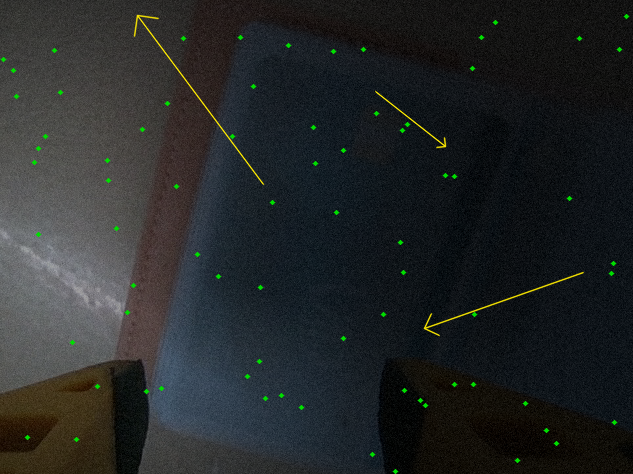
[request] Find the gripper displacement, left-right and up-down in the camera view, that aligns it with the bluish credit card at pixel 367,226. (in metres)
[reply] right by 0.023 m, up by 0.015 m
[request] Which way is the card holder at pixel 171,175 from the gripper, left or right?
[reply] left
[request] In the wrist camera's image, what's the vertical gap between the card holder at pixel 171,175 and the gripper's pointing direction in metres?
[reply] up by 0.021 m
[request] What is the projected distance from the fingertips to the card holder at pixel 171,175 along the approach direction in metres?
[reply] 0.045 m
